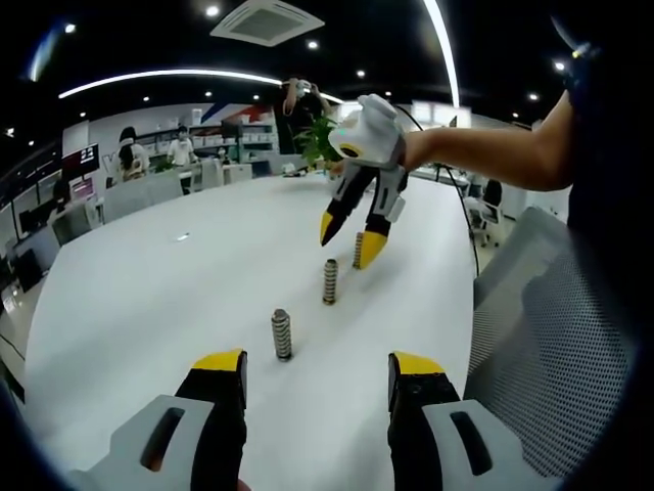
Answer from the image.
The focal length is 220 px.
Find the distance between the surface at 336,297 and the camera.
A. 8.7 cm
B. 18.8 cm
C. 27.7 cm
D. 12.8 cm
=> C.
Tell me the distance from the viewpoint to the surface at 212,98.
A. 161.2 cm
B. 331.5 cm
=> B.
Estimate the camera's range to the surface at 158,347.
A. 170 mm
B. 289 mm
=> A.
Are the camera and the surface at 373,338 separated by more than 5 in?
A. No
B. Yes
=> B.
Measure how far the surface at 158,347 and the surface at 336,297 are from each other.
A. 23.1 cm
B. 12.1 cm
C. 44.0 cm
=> A.
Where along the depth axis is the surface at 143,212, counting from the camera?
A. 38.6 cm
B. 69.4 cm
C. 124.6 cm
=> B.
